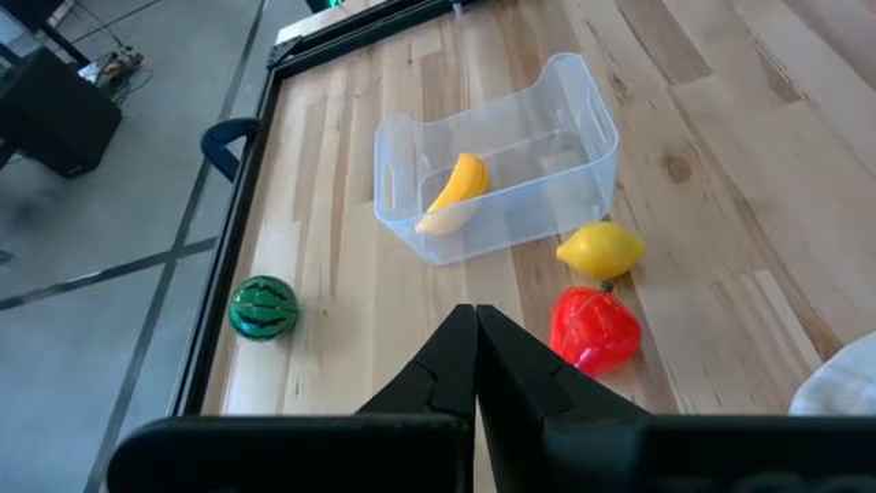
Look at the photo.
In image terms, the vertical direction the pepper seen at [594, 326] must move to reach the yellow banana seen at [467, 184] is up.
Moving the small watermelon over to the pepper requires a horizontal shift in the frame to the right.
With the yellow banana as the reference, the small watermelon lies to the left in the picture.
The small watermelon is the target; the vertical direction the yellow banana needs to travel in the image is down.
